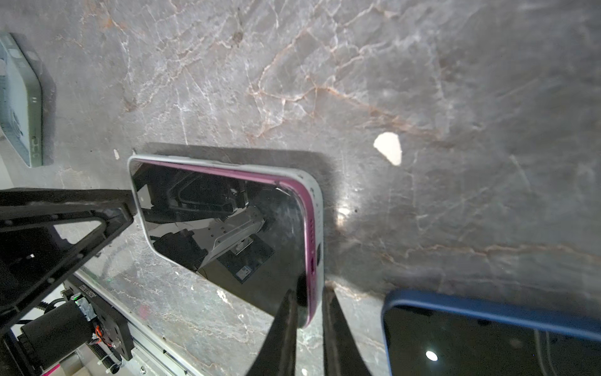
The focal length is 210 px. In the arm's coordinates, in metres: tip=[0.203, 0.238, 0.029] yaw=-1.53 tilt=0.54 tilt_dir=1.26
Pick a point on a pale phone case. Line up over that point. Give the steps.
Pale phone case: pixel (320, 228)
Where the gripper would land: (309, 296)
Error right in the picture ≈ 0.000 m
Error up in the picture ≈ 0.028 m
Picture right, in the arm's axes = (cos(yaw), sin(yaw)) = (cos(-1.53), sin(-1.53)) = (0.041, -0.999)
Picture up, in the arm's axes = (-sin(yaw), cos(yaw)) = (0.999, 0.041)
Move = error right × picture right + error up × picture up = 0.000 × (0.041, -0.999) + 0.028 × (0.999, 0.041) = (0.028, 0.001) m
Goal = tip + move = (0.203, 0.238) + (0.028, 0.001) = (0.231, 0.239) m
Length of the move = √(0.028² + 0.001²) = 0.028 m
Lined up before the move (within 0.02 m)? 0.028 ≥ 0.02, so no
